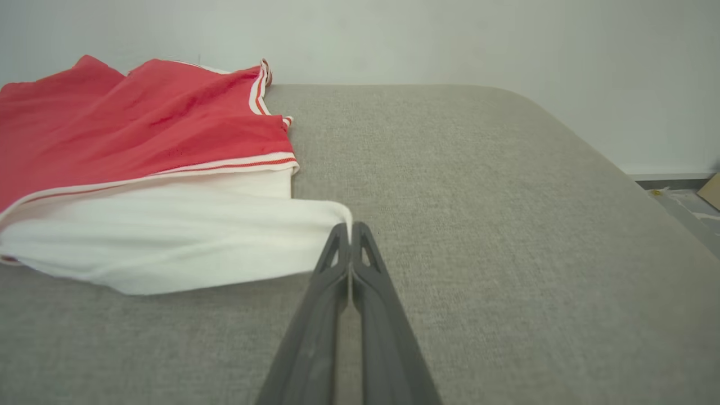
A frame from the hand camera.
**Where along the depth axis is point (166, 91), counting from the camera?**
approx. 252 mm

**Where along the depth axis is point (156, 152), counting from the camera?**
approx. 183 mm

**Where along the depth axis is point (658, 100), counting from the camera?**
approx. 551 mm

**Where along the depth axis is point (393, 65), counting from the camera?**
approx. 482 mm

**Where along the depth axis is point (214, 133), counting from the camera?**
approx. 196 mm

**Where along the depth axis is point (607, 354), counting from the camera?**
approx. 120 mm

